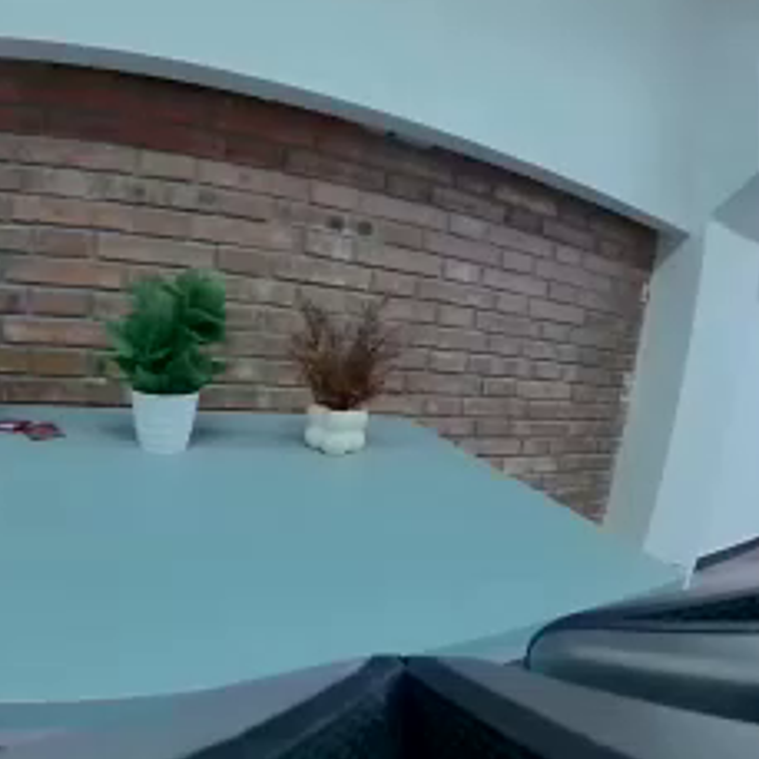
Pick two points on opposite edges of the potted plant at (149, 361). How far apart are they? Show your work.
Actual size ≈ 16.4 cm
Edges: (107, 361), (220, 361)
Apparent size = 220 - 107 = 113 px
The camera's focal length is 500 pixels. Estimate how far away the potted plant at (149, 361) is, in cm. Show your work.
Depth = focal length · actual size / apparent size = 500 · 16.4 / 113 = 72.6 cm
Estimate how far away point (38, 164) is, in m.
0.754
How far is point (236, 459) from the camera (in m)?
0.754
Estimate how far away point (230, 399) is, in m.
1.032
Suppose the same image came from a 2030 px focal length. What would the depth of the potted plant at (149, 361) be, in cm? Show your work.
Depth = focal length · actual size / apparent size = 2030 · 16.4 / 113 = 294.6 cm
